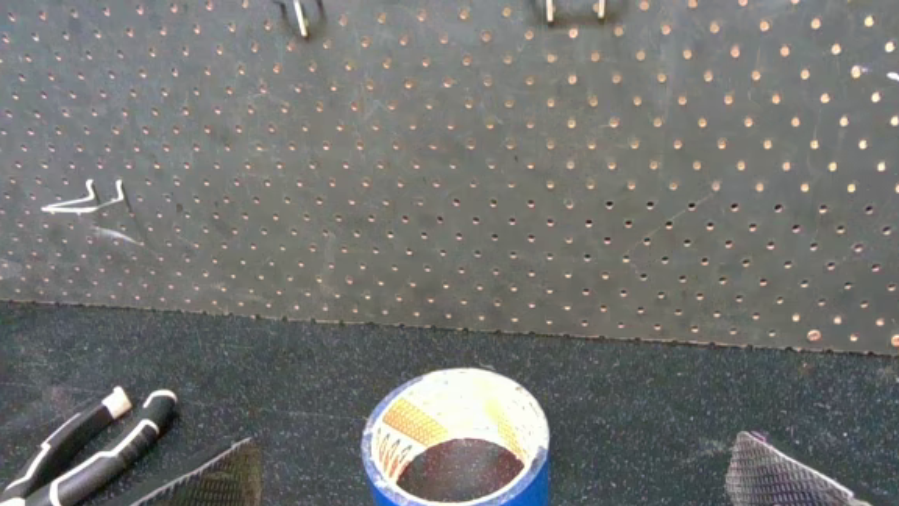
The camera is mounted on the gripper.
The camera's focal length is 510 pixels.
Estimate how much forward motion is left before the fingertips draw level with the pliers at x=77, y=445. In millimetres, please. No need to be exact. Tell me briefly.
That'd be 148 millimetres.
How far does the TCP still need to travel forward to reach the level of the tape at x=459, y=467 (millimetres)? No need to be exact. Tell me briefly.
131 millimetres ahead.
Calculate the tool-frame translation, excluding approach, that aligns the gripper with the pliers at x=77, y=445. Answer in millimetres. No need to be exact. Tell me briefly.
Move 258 millimetres left and 159 millimetres down.
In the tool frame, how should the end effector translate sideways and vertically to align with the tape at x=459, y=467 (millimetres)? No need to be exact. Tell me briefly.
Move 23 millimetres left and 153 millimetres down.
